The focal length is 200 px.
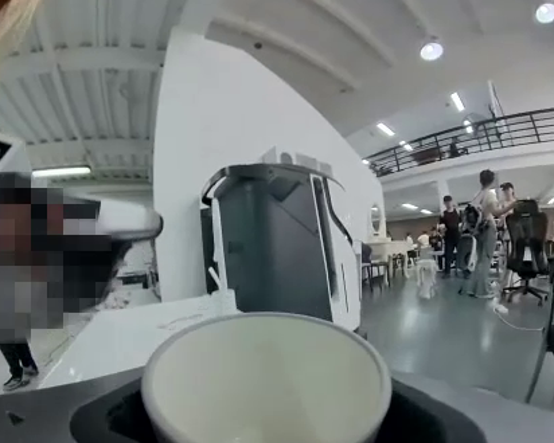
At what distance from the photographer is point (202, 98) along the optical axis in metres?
1.378

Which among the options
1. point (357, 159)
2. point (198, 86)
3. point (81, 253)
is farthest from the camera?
point (357, 159)

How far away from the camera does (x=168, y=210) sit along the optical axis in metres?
1.088

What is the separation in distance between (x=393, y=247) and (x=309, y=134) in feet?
8.439

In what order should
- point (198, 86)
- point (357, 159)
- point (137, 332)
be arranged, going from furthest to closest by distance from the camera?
point (357, 159) > point (198, 86) > point (137, 332)

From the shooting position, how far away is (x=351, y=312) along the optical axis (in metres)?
0.987

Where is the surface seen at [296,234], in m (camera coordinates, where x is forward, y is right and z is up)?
(0.871, 0.084, -0.053)

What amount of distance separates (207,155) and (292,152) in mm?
1606

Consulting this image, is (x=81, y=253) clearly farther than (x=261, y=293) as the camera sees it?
No

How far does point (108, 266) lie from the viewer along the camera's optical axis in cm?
12.6

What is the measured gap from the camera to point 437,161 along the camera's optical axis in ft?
15.883

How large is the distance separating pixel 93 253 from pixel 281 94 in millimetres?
3446

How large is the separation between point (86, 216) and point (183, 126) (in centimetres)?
134.8

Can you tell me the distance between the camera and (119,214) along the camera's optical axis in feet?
0.416

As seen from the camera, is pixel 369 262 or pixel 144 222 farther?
pixel 369 262

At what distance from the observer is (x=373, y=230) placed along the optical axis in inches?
155.26

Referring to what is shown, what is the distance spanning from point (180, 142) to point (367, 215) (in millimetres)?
3612

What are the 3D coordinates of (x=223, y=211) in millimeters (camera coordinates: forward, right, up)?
(959, -251, 52)

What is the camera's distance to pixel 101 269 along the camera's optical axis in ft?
0.398

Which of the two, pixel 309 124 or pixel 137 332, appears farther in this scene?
pixel 309 124

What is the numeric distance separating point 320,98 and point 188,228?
7.845 metres

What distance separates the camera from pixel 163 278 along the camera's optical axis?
3.338ft

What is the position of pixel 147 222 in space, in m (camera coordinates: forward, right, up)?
(0.143, -0.101, 0.003)
